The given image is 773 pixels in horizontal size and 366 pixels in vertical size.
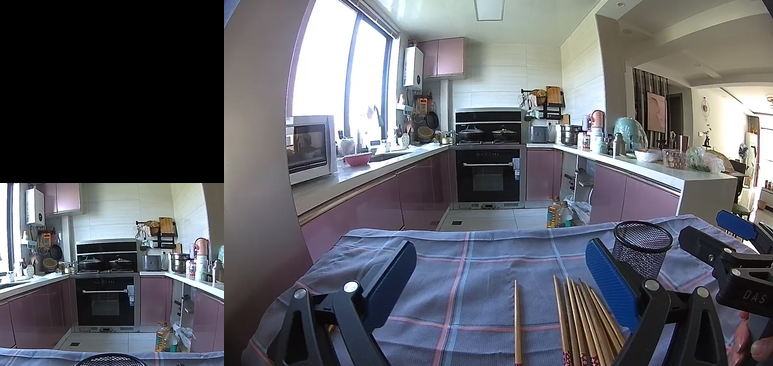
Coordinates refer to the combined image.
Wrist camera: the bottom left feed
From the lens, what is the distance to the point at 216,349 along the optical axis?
0.895 m

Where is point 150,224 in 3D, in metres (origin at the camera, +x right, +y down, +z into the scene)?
(0.588, -0.768, 2.847)

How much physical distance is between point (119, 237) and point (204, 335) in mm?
2114

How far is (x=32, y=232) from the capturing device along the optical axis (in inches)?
100.27

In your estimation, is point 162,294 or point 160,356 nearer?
point 160,356

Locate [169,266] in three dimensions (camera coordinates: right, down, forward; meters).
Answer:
(0.776, -0.134, 2.536)

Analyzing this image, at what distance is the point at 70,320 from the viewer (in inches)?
98.28

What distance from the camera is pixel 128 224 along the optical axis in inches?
115.41

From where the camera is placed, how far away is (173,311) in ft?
6.906

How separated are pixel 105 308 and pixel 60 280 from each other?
68.9cm

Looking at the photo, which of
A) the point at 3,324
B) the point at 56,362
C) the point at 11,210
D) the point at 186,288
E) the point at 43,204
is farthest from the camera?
the point at 43,204

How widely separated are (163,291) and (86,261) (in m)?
1.110

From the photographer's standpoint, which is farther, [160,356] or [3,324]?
[3,324]

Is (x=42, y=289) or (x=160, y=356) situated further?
(x=42, y=289)

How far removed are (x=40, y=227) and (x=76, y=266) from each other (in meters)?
0.823

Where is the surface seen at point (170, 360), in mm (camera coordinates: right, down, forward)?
(126, 171, 358)

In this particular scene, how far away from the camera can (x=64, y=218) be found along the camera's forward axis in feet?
9.564

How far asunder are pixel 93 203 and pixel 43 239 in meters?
0.971

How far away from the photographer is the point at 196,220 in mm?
1974

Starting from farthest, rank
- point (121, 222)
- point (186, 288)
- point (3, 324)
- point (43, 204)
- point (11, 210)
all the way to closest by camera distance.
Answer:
point (121, 222) → point (43, 204) → point (11, 210) → point (186, 288) → point (3, 324)

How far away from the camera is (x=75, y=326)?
2512mm

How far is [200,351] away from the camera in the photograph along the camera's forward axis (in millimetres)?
1141

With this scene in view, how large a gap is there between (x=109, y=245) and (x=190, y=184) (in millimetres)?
1447
